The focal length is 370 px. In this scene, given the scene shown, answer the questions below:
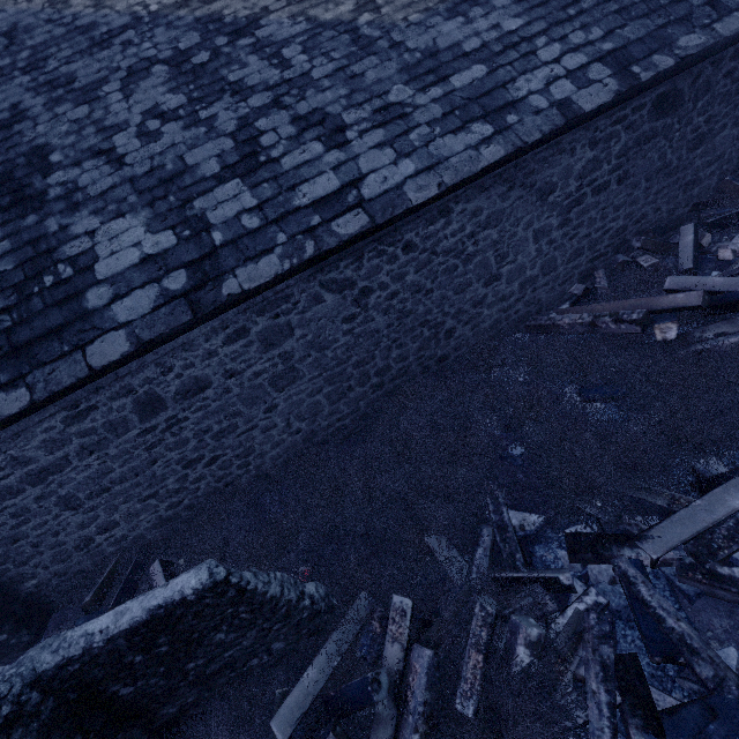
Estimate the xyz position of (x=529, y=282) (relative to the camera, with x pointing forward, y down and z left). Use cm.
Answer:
(593, -140, -257)

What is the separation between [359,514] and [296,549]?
2.74 feet

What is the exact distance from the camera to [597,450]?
149 inches

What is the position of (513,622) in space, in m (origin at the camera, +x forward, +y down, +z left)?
(2.95, 2.03, -1.15)

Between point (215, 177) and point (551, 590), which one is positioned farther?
point (215, 177)

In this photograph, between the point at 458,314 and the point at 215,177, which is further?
the point at 458,314

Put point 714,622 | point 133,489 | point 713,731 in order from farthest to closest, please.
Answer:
1. point 133,489
2. point 714,622
3. point 713,731

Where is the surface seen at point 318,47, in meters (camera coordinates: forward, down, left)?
(5.16, -4.49, 0.72)

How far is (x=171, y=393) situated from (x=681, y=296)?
21.5ft

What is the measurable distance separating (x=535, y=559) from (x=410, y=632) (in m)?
1.38

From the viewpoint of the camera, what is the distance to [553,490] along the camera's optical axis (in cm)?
393

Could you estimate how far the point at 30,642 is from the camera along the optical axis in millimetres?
5023

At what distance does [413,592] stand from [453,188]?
456 centimetres

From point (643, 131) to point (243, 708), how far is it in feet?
28.3

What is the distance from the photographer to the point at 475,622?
308 centimetres

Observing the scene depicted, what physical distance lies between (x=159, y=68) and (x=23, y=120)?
191 centimetres

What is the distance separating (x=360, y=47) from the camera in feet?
16.9

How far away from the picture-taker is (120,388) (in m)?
4.37

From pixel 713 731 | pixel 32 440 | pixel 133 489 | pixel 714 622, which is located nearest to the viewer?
pixel 713 731

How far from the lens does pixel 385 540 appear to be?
4.20 meters

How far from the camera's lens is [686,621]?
2752 millimetres

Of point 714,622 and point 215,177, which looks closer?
point 714,622

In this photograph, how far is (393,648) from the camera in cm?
309
